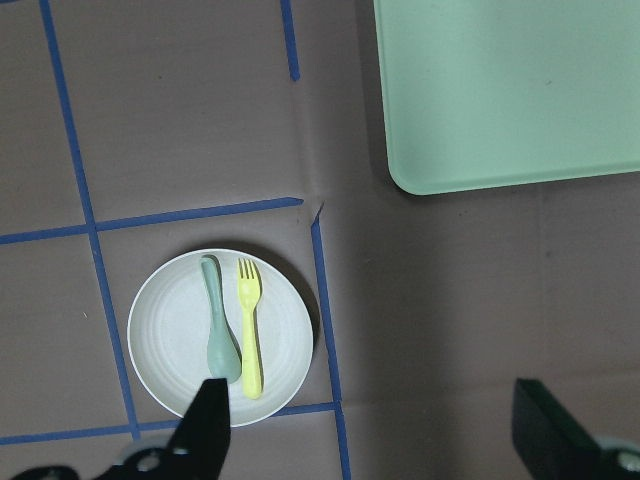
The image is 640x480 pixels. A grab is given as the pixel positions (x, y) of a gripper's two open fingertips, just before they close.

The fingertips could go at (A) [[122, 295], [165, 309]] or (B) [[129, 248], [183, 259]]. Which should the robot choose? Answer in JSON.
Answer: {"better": "A", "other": "finger_hits_object"}

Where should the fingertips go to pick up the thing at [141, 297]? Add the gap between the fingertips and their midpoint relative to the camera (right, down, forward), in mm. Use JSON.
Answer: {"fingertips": [[124, 289], [176, 300]], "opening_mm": 58, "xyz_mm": [-195, 60, 512]}

